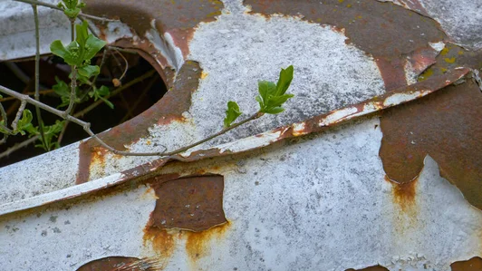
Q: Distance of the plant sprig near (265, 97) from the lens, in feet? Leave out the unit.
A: 3.9
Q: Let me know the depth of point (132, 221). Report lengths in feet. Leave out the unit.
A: 4.3
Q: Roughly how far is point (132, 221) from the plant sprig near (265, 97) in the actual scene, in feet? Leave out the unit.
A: 0.9
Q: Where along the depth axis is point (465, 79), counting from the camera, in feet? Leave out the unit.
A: 4.6
